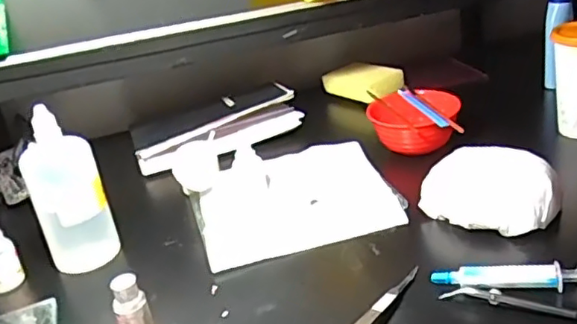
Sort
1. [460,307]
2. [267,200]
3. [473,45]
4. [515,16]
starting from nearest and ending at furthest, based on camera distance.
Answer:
1. [460,307]
2. [267,200]
3. [515,16]
4. [473,45]

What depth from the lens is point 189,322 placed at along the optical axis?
1.641ft

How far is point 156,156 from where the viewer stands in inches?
29.75

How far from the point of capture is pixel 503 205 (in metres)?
0.521

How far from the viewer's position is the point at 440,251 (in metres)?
0.553

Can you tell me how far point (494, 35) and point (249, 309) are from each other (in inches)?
24.52

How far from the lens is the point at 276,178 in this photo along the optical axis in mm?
670

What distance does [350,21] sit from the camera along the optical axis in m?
0.739

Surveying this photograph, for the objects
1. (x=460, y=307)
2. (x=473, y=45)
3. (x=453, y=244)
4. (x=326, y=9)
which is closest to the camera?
(x=460, y=307)

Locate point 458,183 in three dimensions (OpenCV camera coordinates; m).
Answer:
(0.163, 0.021, 0.558)

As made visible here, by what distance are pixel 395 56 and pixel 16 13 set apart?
506 millimetres

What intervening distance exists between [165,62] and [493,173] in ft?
1.279

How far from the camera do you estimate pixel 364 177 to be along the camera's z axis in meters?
0.635

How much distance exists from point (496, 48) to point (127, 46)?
0.595 m

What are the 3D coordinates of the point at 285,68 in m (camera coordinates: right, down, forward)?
(-0.002, -0.132, 0.842)

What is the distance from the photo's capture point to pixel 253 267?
552mm

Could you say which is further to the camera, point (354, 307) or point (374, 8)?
point (374, 8)

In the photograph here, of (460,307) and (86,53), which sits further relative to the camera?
(86,53)

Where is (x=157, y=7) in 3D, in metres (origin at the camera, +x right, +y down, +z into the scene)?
(-0.177, -0.213, 0.834)

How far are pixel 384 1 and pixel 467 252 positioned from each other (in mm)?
343

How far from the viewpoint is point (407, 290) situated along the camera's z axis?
0.475 m

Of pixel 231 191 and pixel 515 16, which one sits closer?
pixel 231 191

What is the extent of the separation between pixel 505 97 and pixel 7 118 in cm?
67.6
